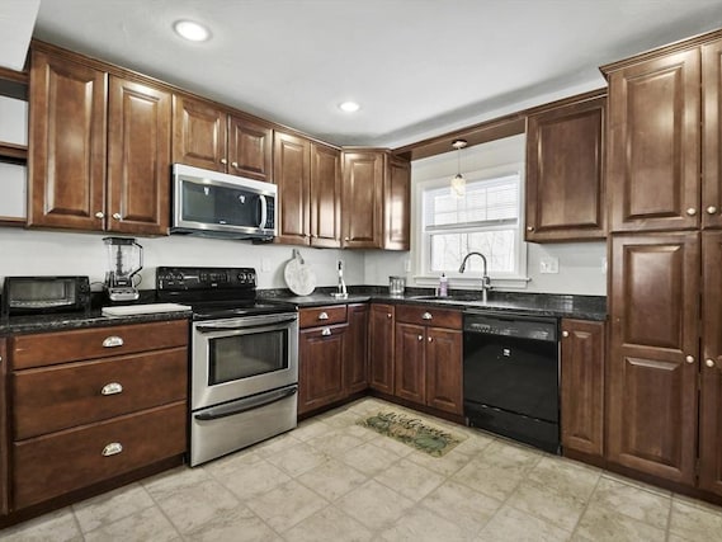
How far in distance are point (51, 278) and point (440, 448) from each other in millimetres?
2620

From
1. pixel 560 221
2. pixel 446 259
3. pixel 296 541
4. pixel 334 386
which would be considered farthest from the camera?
pixel 446 259

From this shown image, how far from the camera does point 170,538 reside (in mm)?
1666

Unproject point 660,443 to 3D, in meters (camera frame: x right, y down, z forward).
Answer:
(1.62, 0.94, 2.09)

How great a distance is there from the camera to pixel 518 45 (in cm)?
227

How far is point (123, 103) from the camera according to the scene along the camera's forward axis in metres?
2.31

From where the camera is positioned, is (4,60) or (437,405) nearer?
(4,60)

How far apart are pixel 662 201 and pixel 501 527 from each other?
189cm

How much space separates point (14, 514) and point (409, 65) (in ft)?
10.6

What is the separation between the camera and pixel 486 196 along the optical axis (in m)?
3.50

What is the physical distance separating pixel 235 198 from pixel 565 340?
2.44 m

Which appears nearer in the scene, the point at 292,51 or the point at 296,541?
the point at 296,541

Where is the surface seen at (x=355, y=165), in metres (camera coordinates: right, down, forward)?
(-0.05, -1.03, 3.72)

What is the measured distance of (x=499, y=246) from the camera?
342 cm

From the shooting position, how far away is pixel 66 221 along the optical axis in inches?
83.6

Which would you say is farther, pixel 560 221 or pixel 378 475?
pixel 560 221

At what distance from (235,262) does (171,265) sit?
53 centimetres

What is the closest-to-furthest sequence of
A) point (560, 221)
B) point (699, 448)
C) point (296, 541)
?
point (296, 541), point (699, 448), point (560, 221)

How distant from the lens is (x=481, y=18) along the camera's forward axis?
6.64ft

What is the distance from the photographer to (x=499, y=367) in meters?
2.68

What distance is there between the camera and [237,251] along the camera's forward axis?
3.24 meters

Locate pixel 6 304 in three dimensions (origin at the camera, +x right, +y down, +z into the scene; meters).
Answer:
(-1.91, 0.18, 2.02)

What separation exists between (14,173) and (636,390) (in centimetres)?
381
